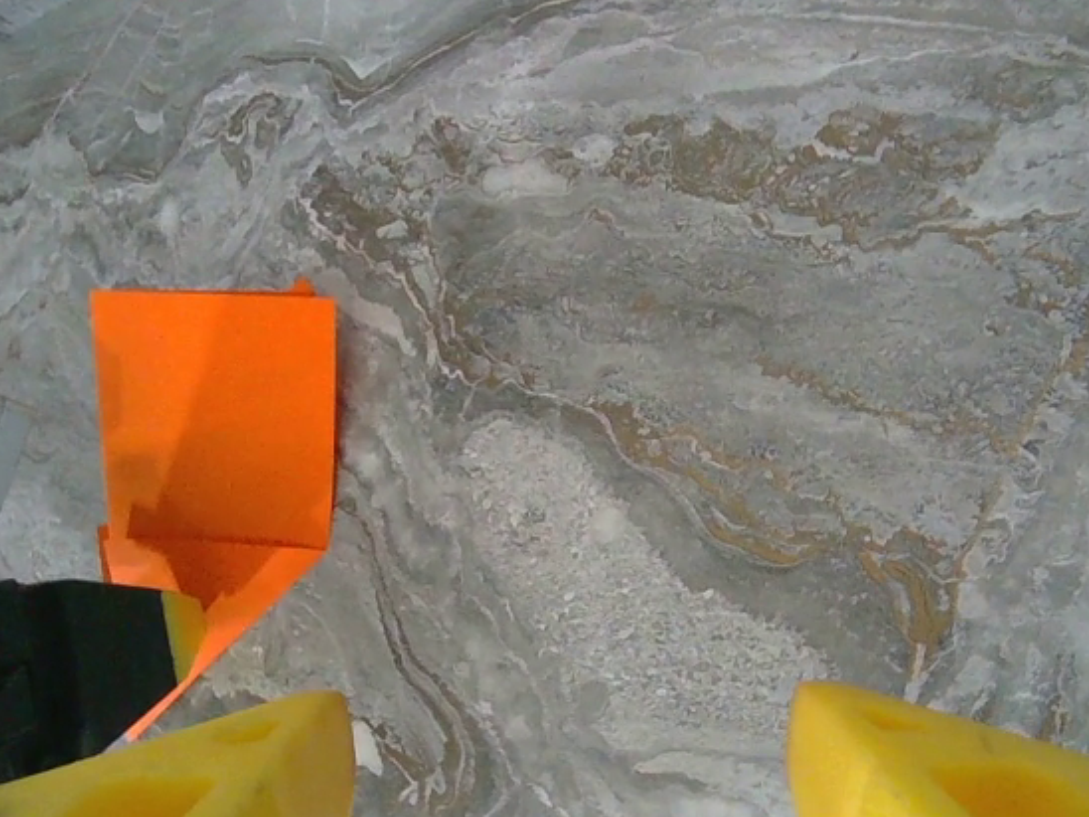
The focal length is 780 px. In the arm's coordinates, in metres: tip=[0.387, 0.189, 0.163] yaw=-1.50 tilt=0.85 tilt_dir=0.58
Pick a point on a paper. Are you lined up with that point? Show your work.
Paper: pixel (219, 422)
Spot straight below the gripper: (820, 679)
Error right in the image ≈ -0.225 m
Error up in the image ≈ 0.101 m
Image right, in the arm's axes = (cos(yaw), sin(yaw)) = (cos(-1.50), sin(-1.50)) = (0.071, -0.997)
Image up, in the arm's axes = (-sin(yaw), cos(yaw)) = (0.997, 0.071)
Move = error right × image right + error up × image up = -0.225 × (0.071, -0.997) + 0.101 × (0.997, 0.071) = (0.085, 0.231) m
Goal = tip + move = (0.387, 0.189) + (0.085, 0.231) = (0.472, 0.420) m
Length of the move = √(0.085² + 0.231²) = 0.246 m
Lined up (within 0.02 m)? 0.246 ≥ 0.02, so no
